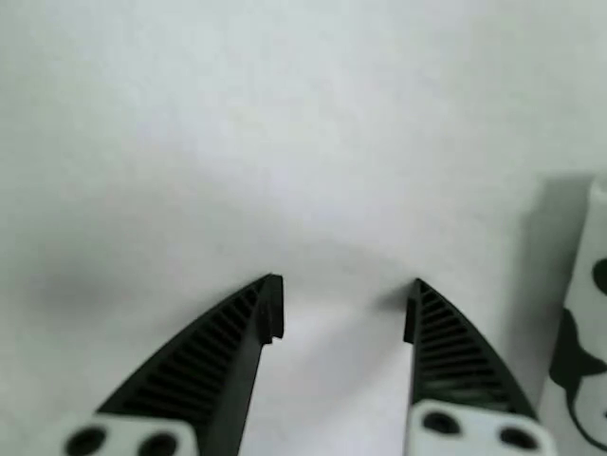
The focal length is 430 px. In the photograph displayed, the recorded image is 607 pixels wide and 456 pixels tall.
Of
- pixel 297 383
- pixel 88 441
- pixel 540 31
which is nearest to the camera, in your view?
pixel 88 441

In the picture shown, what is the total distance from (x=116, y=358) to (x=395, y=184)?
117mm

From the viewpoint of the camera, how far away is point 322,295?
0.15 metres

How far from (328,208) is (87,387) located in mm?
116

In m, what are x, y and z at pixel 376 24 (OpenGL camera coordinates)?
(0.021, 0.051, -0.111)

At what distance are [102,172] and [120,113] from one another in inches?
0.75

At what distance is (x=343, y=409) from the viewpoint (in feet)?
0.56

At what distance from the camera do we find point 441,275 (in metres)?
0.14

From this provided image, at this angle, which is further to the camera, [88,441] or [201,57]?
[201,57]

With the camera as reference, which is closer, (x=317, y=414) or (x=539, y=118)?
(x=539, y=118)

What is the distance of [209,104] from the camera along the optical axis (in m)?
0.12

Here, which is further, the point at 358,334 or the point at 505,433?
the point at 358,334

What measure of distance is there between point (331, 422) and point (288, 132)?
11.7cm

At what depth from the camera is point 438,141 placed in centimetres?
12.4

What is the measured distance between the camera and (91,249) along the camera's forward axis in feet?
0.45

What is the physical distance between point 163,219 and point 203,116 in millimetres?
35

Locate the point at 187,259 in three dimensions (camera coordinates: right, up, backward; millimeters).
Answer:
(-34, -12, -140)

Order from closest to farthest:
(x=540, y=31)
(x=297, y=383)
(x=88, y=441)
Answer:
(x=88, y=441), (x=540, y=31), (x=297, y=383)

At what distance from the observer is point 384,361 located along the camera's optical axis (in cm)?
16.0

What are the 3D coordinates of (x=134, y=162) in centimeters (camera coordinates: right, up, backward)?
(-4.6, 1.7, -12.6)

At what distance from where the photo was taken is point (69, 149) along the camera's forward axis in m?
0.12

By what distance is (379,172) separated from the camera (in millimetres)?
128
